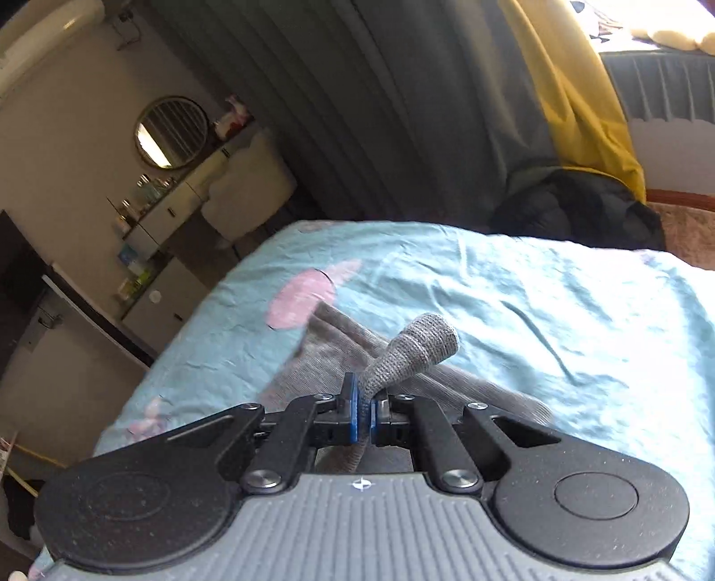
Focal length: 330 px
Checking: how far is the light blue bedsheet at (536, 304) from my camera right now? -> ~243 millimeters
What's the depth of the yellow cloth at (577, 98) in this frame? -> ~574 millimeters
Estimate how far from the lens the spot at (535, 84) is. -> ~592 millimeters
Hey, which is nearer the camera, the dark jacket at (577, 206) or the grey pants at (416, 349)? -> the grey pants
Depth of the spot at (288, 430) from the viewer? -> ~76 millimeters
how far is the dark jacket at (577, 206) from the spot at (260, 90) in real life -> ~1364 millimeters
